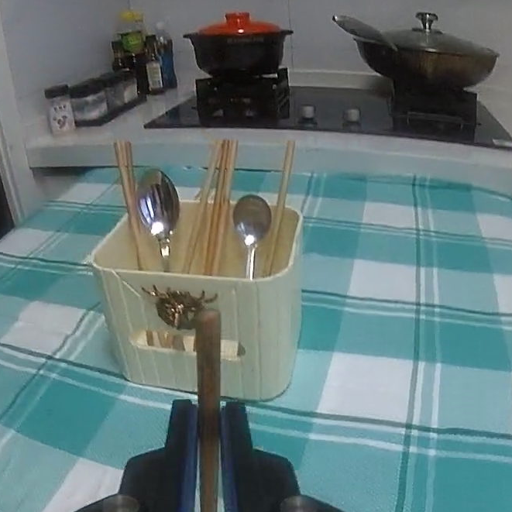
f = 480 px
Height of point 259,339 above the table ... 69 millimetres
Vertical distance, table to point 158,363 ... 29 millimetres
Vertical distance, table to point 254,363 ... 44 millimetres
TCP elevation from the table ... 204 millimetres
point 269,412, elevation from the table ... 0 millimetres
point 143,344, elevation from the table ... 48 millimetres
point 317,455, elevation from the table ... 0 millimetres
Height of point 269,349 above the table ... 57 millimetres
